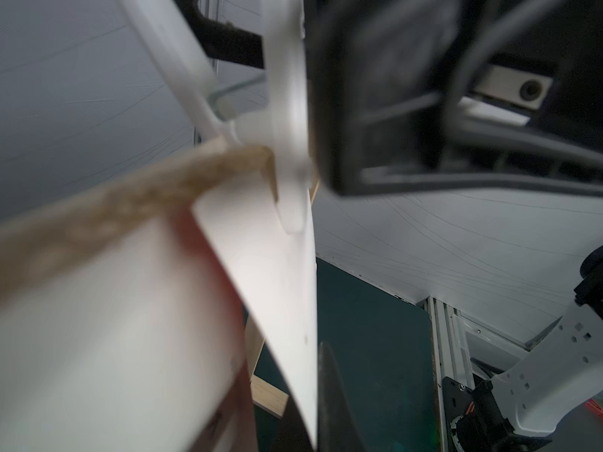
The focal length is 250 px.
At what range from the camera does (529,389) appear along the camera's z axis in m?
0.333

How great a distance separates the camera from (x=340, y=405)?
6.6 centimetres

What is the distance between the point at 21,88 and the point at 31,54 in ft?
0.136

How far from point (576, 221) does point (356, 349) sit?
1.619ft

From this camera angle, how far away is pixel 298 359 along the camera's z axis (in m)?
0.065

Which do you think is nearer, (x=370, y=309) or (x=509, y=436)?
(x=509, y=436)

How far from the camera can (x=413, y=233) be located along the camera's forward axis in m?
0.604

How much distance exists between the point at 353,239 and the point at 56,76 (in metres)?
0.613

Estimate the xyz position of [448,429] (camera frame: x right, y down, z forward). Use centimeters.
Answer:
(25.8, 33.3, 43.5)

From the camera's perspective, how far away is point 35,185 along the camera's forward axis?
39.6cm

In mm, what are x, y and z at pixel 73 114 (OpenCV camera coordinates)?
(-343, -158, 398)

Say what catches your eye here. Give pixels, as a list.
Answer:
- string (121, 191)

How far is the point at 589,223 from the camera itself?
45.9 centimetres

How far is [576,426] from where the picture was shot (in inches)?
19.91

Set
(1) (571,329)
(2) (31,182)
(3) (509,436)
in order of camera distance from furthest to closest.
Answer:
1. (2) (31,182)
2. (3) (509,436)
3. (1) (571,329)

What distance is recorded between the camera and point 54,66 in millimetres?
351

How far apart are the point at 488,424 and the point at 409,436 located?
123 millimetres
